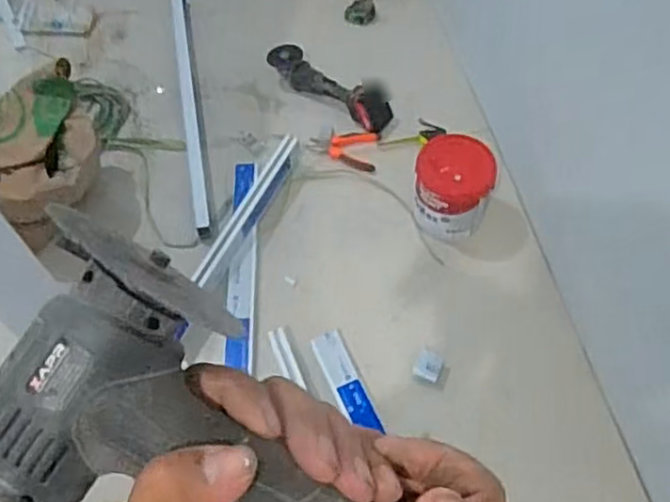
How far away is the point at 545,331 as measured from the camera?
1511 mm

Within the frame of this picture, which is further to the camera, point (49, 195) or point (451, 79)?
point (451, 79)

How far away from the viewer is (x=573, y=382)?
56.99 inches

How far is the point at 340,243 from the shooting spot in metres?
1.626

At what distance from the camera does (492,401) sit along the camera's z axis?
1477 millimetres

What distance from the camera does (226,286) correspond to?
1552mm

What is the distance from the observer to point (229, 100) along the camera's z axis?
1.900 metres

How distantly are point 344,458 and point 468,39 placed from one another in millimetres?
1759

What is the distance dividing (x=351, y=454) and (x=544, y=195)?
1.396m

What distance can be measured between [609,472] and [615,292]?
13.96 inches

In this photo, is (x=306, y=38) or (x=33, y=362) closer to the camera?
(x=33, y=362)

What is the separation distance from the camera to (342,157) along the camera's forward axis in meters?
1.767

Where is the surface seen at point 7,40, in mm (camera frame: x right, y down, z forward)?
(-979, -628, 2023)

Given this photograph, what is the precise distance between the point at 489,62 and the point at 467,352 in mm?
785

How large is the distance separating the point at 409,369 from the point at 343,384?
17.6cm

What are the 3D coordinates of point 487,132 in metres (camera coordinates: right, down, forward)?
(0.401, -0.312, 1.779)

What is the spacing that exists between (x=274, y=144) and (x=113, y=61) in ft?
2.079

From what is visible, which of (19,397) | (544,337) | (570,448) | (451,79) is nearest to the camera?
(19,397)

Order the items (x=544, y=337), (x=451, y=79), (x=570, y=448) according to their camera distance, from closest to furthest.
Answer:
(x=570, y=448), (x=544, y=337), (x=451, y=79)

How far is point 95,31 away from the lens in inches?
80.54

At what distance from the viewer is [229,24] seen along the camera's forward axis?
2.086 metres

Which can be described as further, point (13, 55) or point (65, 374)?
point (13, 55)

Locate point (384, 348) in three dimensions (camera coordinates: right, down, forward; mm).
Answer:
(113, 222, 1544)
